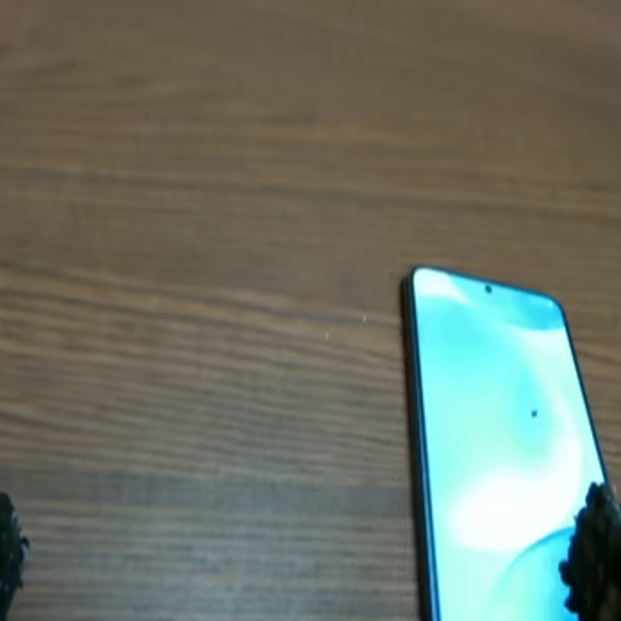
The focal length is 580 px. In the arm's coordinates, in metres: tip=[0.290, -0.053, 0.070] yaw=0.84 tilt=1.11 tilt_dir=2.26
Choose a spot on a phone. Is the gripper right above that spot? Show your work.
Phone: pixel (505, 445)
Spot straight below the gripper: (214, 612)
Error right in the image ≈ 0.098 m
Error up in the image ≈ 0.060 m
Image right, in the arm's axes = (cos(yaw), sin(yaw)) = (cos(0.84), sin(0.84)) = (0.667, 0.745)
Image up, in the arm's axes = (-sin(yaw), cos(yaw)) = (-0.745, 0.667)
Move = error right × image right + error up × image up = 0.098 × (0.667, 0.745) + 0.060 × (-0.745, 0.667) = (0.021, 0.113) m
New position = tip + move = (0.290, -0.053) + (0.021, 0.113) = (0.311, 0.060) m
Length of the move = √(0.021² + 0.113²) = 0.115 m
Lined up (within 0.02 m)? 0.115 ≥ 0.02, so no
